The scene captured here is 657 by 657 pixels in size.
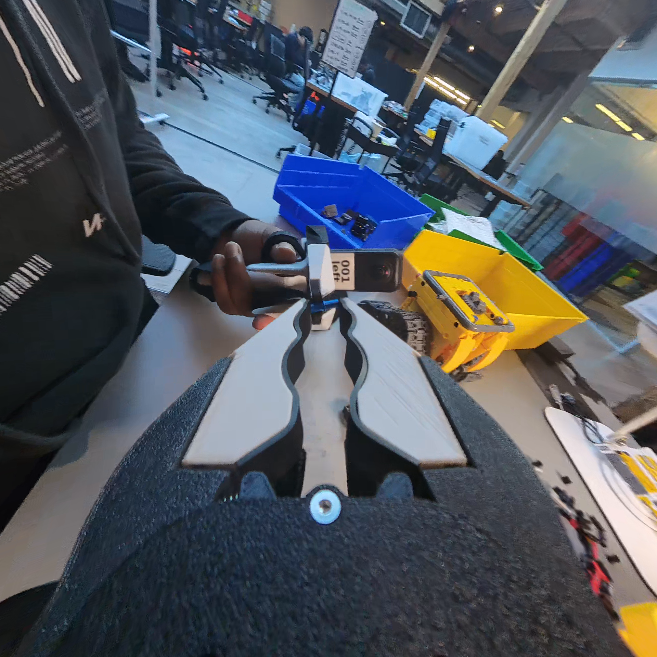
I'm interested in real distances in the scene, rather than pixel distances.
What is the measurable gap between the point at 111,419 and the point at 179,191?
23.8 centimetres

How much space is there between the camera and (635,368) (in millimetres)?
2984

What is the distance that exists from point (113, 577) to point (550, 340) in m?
0.72

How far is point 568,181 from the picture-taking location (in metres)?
4.37

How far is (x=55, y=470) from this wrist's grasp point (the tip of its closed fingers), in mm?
195

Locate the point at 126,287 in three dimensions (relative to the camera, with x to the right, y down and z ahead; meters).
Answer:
(-0.164, -0.033, 0.224)

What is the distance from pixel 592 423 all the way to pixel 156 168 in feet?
2.35

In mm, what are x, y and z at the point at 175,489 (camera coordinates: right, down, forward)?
(-32, 34, 58)

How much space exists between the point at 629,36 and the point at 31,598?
6.74 meters

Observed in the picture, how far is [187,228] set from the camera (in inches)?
11.75

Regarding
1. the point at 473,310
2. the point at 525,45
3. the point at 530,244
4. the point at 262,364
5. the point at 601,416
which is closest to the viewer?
the point at 262,364

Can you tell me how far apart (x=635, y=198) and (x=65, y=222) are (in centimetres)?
549.0

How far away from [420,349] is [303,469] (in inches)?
6.82

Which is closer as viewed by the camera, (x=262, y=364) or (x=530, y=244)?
(x=262, y=364)

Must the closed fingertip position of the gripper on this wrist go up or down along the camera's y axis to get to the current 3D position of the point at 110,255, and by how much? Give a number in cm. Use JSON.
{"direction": "up", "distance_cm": 4.2}

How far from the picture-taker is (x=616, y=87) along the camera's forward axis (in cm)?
397.0

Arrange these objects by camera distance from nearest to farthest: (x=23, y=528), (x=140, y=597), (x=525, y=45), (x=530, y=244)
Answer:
(x=140, y=597) → (x=23, y=528) → (x=525, y=45) → (x=530, y=244)

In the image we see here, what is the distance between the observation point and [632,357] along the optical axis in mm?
3222

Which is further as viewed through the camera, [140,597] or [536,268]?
[536,268]

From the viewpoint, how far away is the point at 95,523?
0.172 ft

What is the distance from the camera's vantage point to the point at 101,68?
0.24m

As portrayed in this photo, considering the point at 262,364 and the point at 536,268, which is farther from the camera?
the point at 536,268

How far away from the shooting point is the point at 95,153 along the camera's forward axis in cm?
19.0

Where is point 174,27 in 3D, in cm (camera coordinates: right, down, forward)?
(-166.9, -325.2, 297.8)

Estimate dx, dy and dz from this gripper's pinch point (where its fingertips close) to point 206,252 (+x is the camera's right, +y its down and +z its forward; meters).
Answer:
(-0.130, -0.067, 0.142)

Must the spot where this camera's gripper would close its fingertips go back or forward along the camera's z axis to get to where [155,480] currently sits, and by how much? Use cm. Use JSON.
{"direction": "back", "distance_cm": 9.3}

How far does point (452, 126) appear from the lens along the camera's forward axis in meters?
3.88
